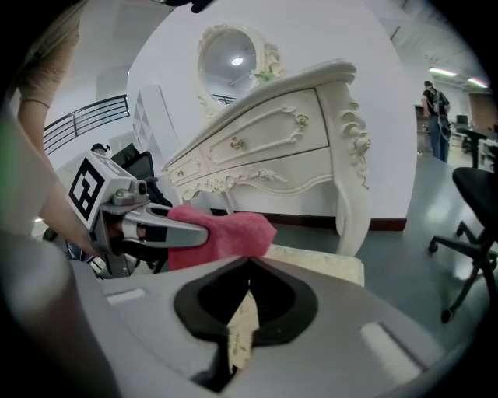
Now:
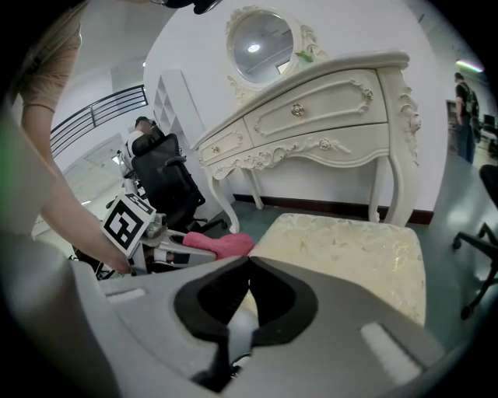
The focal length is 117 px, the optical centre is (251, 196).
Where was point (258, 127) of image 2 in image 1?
[210, 156]
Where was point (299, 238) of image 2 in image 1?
hidden
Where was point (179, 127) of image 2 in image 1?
[155, 144]
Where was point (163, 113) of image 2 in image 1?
[141, 128]
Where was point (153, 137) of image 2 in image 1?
[129, 154]
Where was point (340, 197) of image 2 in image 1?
[307, 210]
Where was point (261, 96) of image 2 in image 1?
[209, 128]
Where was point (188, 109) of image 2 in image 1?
[164, 126]
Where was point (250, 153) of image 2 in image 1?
[207, 178]
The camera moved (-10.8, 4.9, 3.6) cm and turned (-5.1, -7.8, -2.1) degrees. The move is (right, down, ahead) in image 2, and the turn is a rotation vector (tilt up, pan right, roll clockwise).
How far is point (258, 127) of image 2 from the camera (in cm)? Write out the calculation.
Match in image 1: (210, 156)
Lens distortion: too large to triangulate
Estimated depth ≈ 36.5 cm
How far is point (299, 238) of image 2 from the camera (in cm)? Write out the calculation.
Match in image 1: hidden, so can't triangulate
Estimated depth ≈ 23.3 cm
